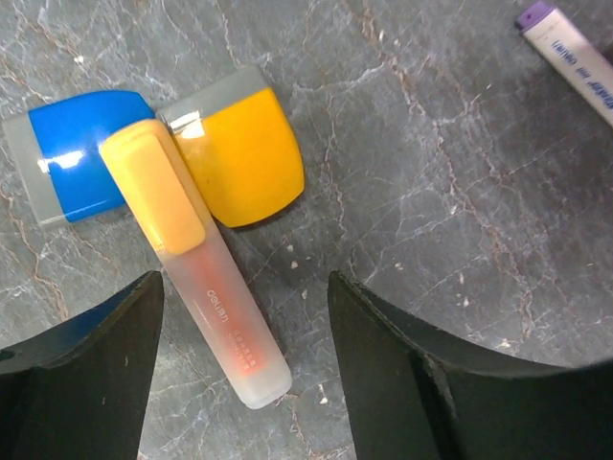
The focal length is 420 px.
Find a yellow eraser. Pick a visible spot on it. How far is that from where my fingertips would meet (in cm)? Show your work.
Where the fingertips would meet: pixel (245, 278), depth ≈ 15.0 cm
Yellow eraser: pixel (248, 154), depth ≈ 15.1 cm
Ahead = object depth - fingertip depth = 15.1 - 15.0 = 0.1 cm
Right of the fingertips ≈ 0.1 cm
Down from the fingertips ≈ -4.5 cm
Straight-line distance = √(ahead² + right² + down²) = √(0.1² + 0.1² + (-4.5)²) = 4.5 cm
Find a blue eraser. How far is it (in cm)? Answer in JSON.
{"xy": [68, 158], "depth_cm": 14.7}
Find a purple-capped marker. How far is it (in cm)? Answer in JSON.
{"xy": [588, 67], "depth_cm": 16.8}
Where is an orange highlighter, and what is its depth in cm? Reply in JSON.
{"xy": [195, 262], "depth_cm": 14.5}
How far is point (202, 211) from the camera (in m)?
0.145
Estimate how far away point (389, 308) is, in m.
0.105
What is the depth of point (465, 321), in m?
0.180
